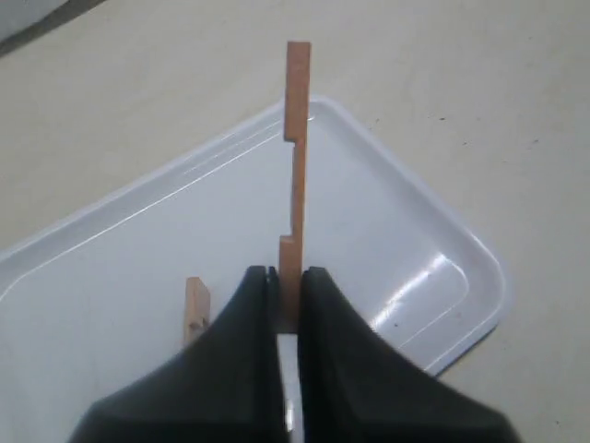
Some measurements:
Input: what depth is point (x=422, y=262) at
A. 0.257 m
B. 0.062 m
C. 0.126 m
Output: A
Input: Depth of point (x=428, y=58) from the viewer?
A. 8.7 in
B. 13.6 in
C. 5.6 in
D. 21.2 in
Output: B
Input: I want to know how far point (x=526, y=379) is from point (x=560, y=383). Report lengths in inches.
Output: 0.6 in
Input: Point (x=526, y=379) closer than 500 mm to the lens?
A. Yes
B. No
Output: A
